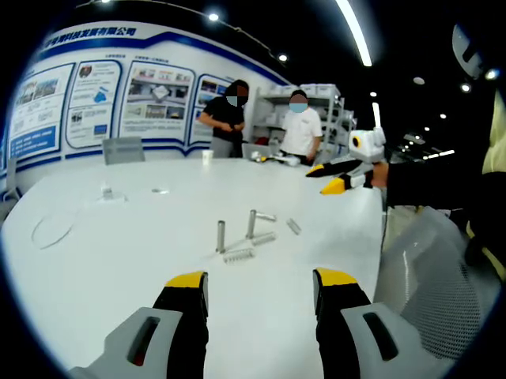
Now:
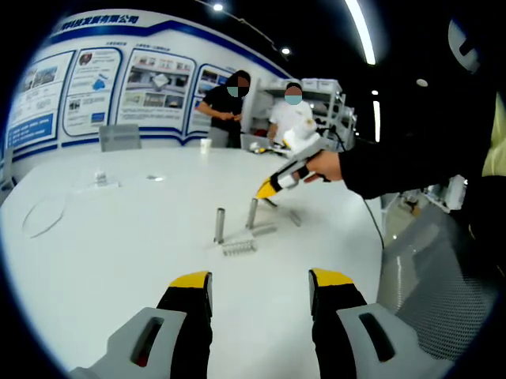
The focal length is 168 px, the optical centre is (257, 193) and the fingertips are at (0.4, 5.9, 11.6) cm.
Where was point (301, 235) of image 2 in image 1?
[300, 243]
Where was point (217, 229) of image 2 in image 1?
[218, 240]
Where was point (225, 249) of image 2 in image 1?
[225, 256]
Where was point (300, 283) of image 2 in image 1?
[300, 288]
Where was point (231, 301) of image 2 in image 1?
[231, 304]
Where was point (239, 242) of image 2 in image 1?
[239, 250]
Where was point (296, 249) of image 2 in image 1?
[294, 256]
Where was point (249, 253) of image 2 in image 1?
[247, 259]
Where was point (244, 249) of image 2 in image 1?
[243, 256]
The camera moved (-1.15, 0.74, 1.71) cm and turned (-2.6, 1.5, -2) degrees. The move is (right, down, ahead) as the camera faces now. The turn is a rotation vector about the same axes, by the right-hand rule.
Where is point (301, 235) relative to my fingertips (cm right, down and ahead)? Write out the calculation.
In image 1: (300, 243)
Lens distortion: small
With the camera's turn undone = (300, 243) rotated by (2.6, -1.5, 2) degrees = (293, 236)
Disparity in x = 293 - 301 = -8 px, too small to triangulate
Estimated depth ≈ 31.5 cm
Right of the camera ≈ 8.7 cm
Down from the camera ≈ 8.2 cm
From the fingertips = (right, down, depth) - fingertips = (8.7, 8.2, 31.5) - (0.4, 5.9, 11.6) = (8.3, 2.3, 19.9) cm
Is that point where the fingertips would close? no
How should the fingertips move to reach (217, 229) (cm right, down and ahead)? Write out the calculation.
In image 1: (218, 240)
Lens distortion: small
With the camera's turn undone = (218, 240) rotated by (2.6, -1.5, 2) degrees = (212, 231)
Disparity in x = 212 - 217 = -5 px, too small to triangulate
Estimated depth ≈ 23.5 cm
Right of the camera ≈ -5.9 cm
Down from the camera ≈ 5.2 cm
From the fingertips = (right, down, depth) - fingertips = (-5.9, 5.2, 23.5) - (0.4, 5.9, 11.6) = (-6.3, -0.7, 11.9) cm
Is that point where the fingertips would close? no
